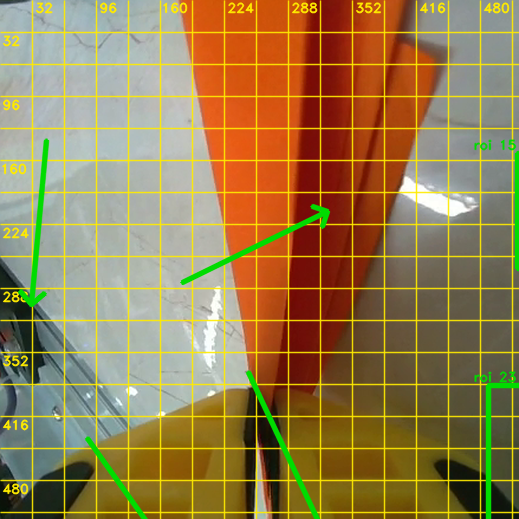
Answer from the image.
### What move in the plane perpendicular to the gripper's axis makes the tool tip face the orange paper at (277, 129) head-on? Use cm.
0.2 cm right and 5.4 cm up

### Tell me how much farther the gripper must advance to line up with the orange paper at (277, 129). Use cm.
0.9 cm

